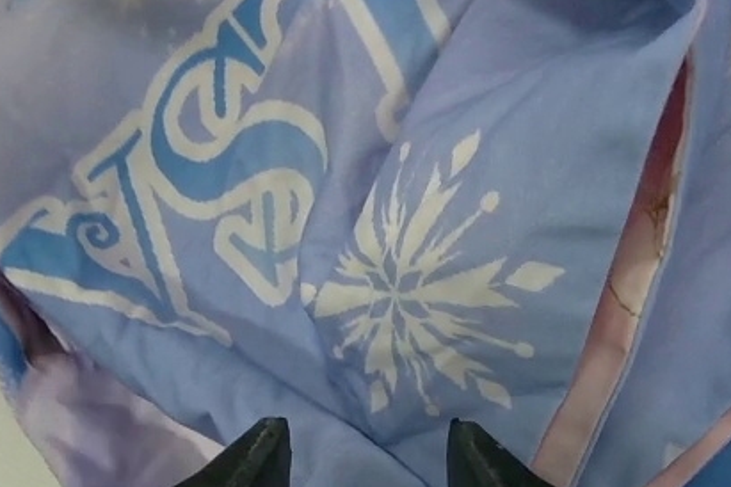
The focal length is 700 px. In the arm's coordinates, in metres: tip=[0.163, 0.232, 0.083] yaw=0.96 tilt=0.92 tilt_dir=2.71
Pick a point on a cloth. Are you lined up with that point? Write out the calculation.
Cloth: at (546, 178)
Where the gripper would land if lowered vertically: (398, 421)
Error right in the image ≈ 0.038 m
Error up in the image ≈ 0.050 m
Image right, in the arm's axes = (cos(yaw), sin(yaw)) = (cos(0.96), sin(0.96)) = (0.574, 0.819)
Image up, in the arm's axes = (-sin(yaw), cos(yaw)) = (-0.819, 0.574)
Move = error right * image right + error up * image up = 0.038 * (0.574, 0.819) + 0.050 * (-0.819, 0.574) = (-0.019, 0.060) m
Goal = tip + move = (0.163, 0.232) + (-0.019, 0.060) = (0.144, 0.292) m
Length of the move = sqrt((-0.019)^2 + 0.060^2) = 0.063 m
Lined up (within 0.02 m)? 0.063 >= 0.02, so no
